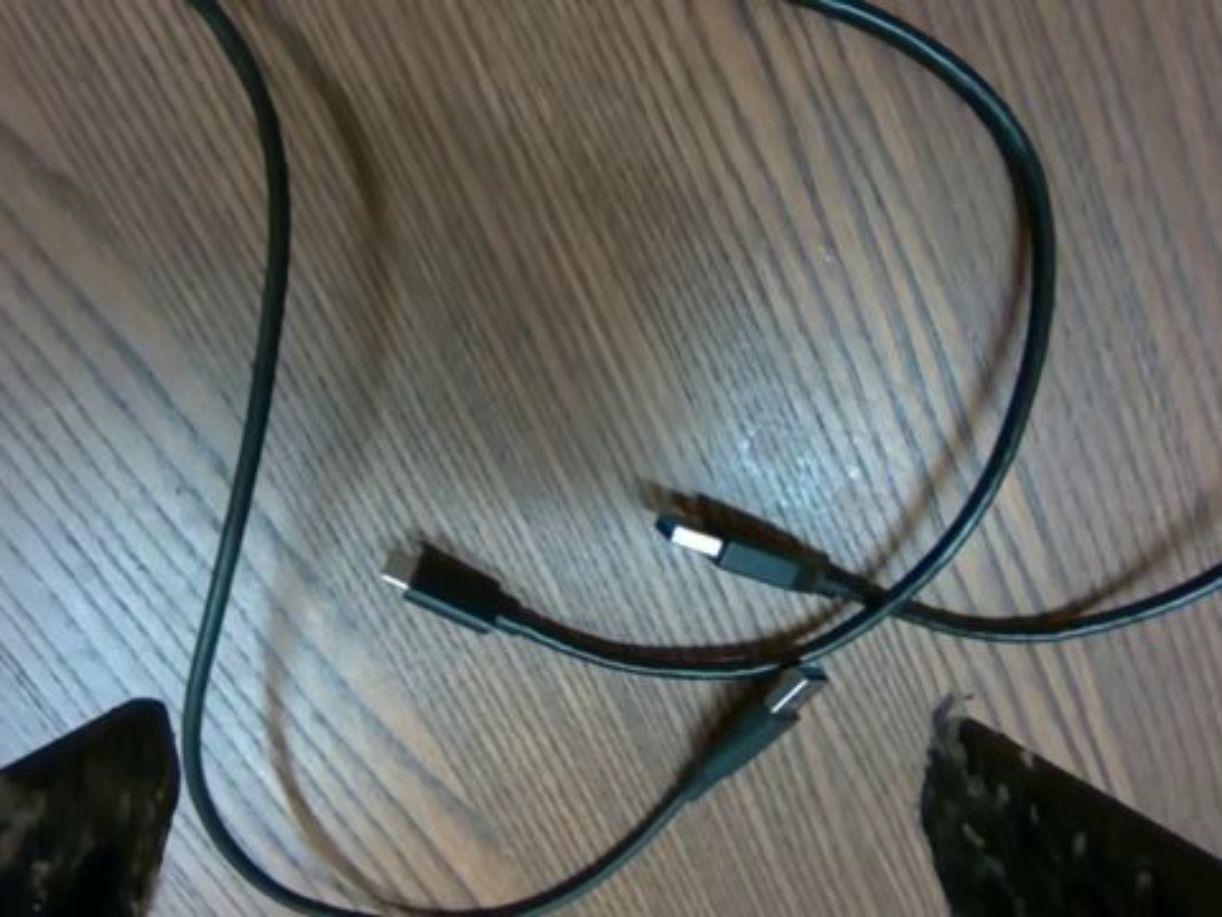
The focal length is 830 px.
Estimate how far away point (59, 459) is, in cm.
19.3
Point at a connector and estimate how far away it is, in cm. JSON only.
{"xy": [439, 582], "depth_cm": 19.6}
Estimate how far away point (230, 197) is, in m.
0.179
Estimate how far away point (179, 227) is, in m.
0.181
